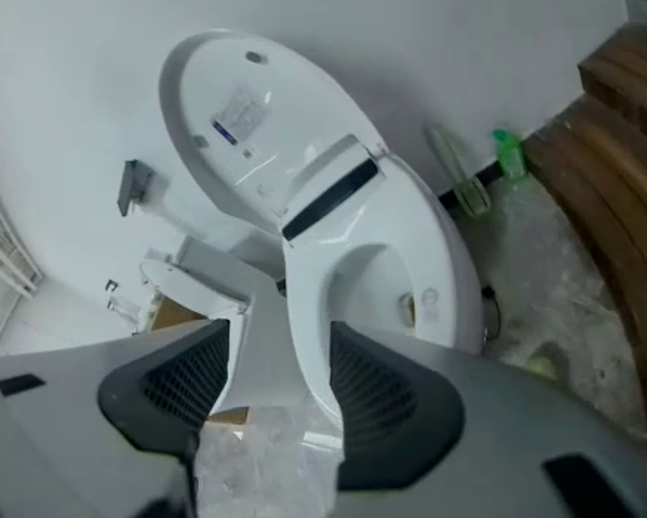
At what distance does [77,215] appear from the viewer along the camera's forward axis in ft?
2.720

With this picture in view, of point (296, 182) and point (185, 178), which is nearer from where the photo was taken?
point (296, 182)

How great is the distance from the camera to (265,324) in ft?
2.821

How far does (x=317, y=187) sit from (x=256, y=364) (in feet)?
2.180

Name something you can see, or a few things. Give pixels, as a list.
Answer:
- bowl (375, 270)

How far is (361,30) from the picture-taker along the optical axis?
0.351m

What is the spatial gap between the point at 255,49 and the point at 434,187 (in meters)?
0.708

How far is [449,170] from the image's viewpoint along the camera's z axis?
0.694m

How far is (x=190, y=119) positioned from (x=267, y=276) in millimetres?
670

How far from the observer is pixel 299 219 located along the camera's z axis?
56.8 cm

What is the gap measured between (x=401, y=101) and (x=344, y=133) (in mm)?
218

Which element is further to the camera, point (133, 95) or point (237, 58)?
point (133, 95)

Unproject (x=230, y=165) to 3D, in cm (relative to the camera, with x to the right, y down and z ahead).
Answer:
(-24.9, -25.1, 53.1)

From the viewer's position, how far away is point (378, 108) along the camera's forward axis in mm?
521

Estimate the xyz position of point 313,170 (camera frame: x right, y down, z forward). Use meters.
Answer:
(-0.021, -0.219, 0.532)

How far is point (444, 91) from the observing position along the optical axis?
47.5 centimetres

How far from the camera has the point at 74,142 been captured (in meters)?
0.482

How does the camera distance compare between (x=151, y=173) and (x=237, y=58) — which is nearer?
(x=237, y=58)
